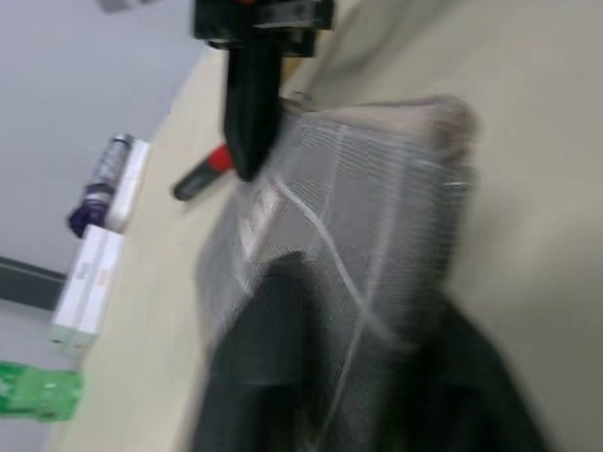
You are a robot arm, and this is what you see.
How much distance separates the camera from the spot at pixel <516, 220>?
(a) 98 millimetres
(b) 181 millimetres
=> (a)
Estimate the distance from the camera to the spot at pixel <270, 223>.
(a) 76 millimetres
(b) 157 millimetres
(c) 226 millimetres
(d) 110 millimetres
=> (b)
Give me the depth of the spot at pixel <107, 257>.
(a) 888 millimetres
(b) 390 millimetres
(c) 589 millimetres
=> (c)
